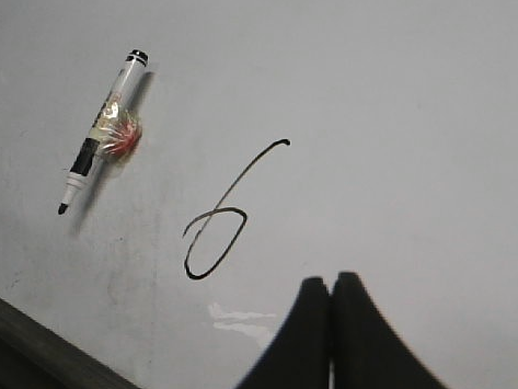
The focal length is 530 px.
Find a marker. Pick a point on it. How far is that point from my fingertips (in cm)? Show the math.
Where the fingertips would meet: at (333, 316), depth ~ 11.7 cm
Marker: at (87, 162), depth ~ 40.1 cm
Forward = object depth - fingertip depth = 40.1 - 11.7 = 28.4 cm
Right of the fingertips ~ -18.2 cm
Down from the fingertips ~ -3.8 cm
Distance = sqrt(forward**2 + right**2 + down**2) = sqrt(28.4**2 + (-18.2)**2 + (-3.8)**2) = 33.9 cm
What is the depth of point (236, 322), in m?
0.308
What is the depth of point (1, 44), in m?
0.618
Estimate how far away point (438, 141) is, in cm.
29.6
